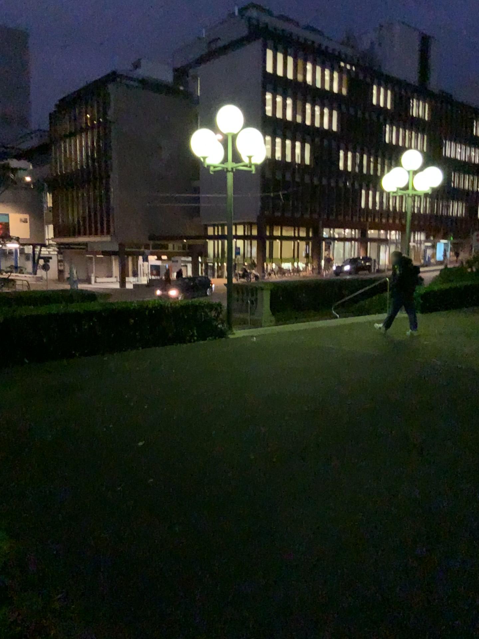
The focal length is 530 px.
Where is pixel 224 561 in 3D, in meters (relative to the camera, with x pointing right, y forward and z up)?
(-0.07, 2.75, -1.29)

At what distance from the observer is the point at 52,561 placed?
8.99 feet

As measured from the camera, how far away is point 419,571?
2.66 metres

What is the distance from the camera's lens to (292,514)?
323 cm

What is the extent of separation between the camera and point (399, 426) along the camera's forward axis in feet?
16.0

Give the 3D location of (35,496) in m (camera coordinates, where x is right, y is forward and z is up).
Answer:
(-1.34, 3.48, -1.21)

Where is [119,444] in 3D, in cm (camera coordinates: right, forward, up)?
(-98, 439, -109)

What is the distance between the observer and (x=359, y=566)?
270 centimetres

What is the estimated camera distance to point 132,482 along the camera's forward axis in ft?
12.1

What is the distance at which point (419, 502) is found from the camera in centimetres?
340

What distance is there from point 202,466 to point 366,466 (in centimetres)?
123

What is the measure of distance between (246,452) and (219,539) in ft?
4.28

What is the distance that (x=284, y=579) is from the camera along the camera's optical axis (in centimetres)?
260

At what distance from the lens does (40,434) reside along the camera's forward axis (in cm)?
461
